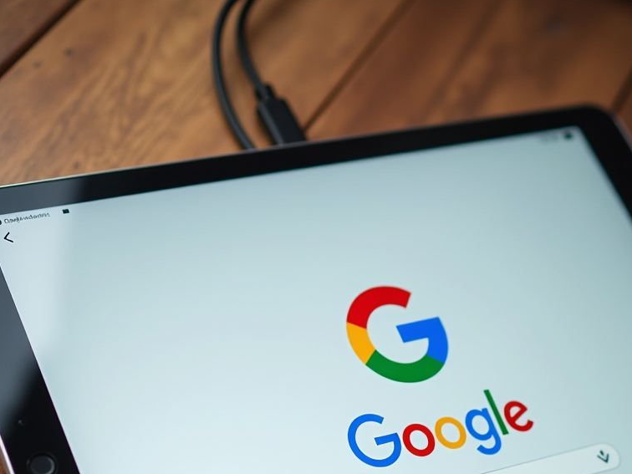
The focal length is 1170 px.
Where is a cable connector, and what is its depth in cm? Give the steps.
Location: (277, 117)
Endpoints: (258, 87), (293, 143)
Size in the image = sqrt((293 - 258)^2 + (143 - 87)^2) = 66 px
Real size: about 2.1 cm
Depth = focal length * real size / size in the image = 1170 * 2.1 / 66 = 37.2 cm
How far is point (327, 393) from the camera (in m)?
0.317
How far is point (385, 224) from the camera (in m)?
0.345
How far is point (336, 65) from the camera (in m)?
0.405
